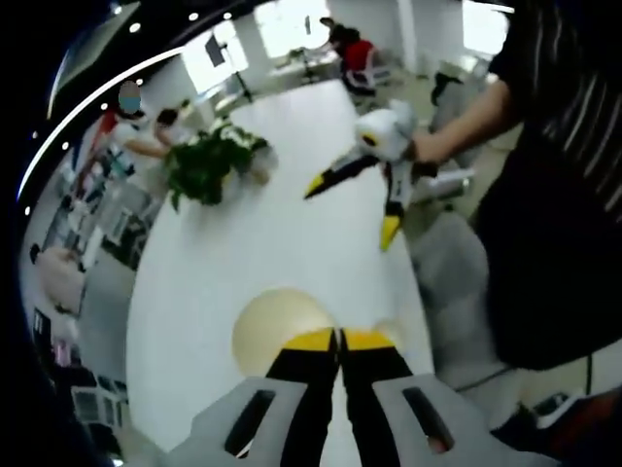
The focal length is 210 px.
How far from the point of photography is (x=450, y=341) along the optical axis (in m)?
0.353

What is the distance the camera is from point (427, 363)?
1.136 feet

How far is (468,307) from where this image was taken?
0.335 metres

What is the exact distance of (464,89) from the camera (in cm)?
69.9

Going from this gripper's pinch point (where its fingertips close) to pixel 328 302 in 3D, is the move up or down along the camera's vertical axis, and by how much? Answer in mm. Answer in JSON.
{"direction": "down", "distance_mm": 95}

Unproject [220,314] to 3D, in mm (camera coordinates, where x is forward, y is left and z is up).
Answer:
(496, 319, -213)

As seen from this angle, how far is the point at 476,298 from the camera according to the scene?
322 mm

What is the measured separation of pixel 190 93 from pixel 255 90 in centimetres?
163.1

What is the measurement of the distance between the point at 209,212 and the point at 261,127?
64.3 cm

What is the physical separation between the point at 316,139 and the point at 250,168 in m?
0.336

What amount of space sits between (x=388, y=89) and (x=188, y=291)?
3.513 meters

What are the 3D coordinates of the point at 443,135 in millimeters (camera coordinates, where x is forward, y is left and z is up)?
(270, -180, 168)

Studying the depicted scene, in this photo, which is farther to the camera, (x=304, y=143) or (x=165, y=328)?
(x=304, y=143)

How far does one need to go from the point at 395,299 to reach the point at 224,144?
0.682 meters

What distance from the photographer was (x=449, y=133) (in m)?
0.267

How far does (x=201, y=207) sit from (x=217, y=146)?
1.136ft

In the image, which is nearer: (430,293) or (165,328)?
(430,293)

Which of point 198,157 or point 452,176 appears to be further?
point 452,176

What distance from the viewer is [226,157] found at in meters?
0.584

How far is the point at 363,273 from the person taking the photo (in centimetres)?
48.5

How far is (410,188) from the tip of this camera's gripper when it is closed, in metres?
0.205

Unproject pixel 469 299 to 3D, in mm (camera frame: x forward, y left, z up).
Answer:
(335, -274, -119)

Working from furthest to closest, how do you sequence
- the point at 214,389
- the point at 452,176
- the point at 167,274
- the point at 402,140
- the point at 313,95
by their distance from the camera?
1. the point at 313,95
2. the point at 452,176
3. the point at 167,274
4. the point at 214,389
5. the point at 402,140

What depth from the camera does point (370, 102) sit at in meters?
2.334

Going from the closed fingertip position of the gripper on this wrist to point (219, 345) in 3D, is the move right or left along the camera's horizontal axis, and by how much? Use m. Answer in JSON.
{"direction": "left", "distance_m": 0.306}

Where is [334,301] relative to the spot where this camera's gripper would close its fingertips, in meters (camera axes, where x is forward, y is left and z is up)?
(0.339, -0.008, -0.092)

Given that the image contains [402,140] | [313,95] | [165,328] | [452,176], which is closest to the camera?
[402,140]
